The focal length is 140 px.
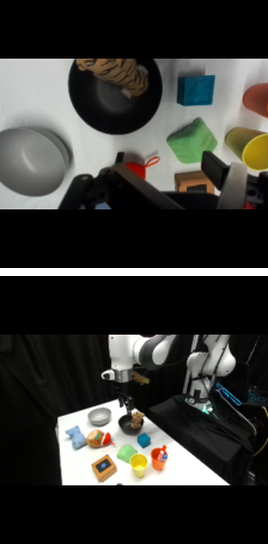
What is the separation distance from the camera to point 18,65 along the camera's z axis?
323 mm

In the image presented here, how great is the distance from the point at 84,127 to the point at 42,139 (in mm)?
118

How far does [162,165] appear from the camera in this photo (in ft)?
1.27

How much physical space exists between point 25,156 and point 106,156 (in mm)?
221

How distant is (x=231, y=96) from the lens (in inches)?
12.93

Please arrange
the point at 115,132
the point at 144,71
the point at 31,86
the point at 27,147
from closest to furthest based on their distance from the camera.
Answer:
the point at 144,71
the point at 115,132
the point at 31,86
the point at 27,147

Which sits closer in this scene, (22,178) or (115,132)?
(115,132)

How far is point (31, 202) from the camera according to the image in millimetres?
443

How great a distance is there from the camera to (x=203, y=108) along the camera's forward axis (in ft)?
1.11

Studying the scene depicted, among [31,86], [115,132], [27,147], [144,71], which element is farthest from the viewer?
[27,147]

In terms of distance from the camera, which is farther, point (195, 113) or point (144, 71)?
point (195, 113)

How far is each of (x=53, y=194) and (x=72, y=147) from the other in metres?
0.17

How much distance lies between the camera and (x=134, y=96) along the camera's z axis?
296 mm

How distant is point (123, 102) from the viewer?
0.34m

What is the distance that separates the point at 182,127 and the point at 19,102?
39.7 cm

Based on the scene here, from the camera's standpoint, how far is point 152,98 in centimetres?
30.0

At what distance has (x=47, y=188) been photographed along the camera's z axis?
14.79 inches

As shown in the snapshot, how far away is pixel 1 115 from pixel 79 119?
0.20m

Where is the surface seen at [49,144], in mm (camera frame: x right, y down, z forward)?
(-222, 22, 379)

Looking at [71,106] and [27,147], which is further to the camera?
[27,147]

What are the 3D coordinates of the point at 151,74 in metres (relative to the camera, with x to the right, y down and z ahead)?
(0.033, -0.121, 0.285)

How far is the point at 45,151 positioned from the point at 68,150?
0.204 ft

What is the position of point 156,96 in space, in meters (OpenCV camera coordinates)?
(0.043, -0.079, 0.288)
